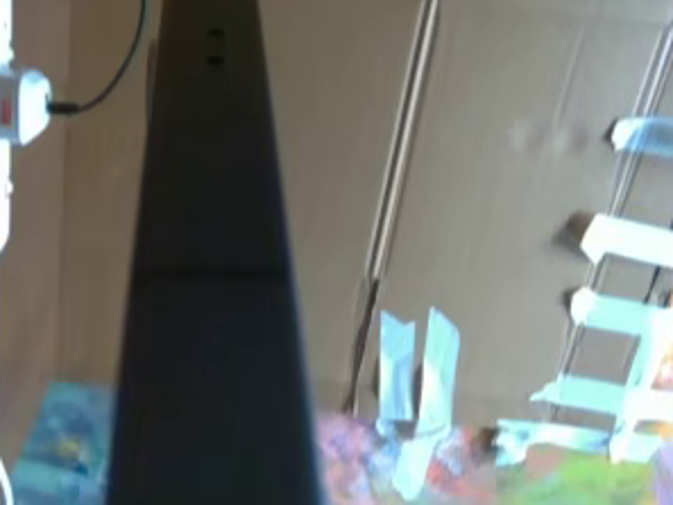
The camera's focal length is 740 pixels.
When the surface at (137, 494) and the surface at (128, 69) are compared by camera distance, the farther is the surface at (128, 69).
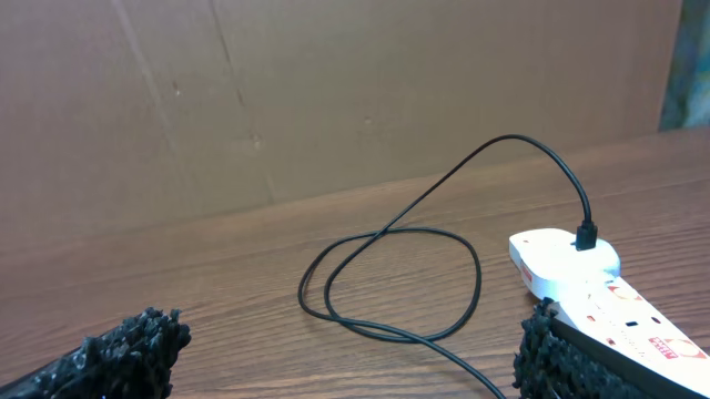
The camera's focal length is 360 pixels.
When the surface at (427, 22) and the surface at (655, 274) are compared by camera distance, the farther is the surface at (427, 22).
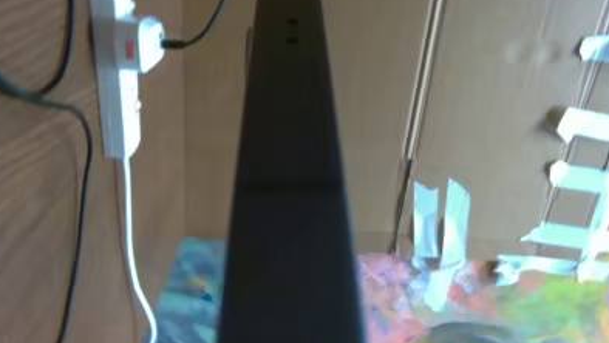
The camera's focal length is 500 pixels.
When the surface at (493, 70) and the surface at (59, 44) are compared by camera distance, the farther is the surface at (493, 70).
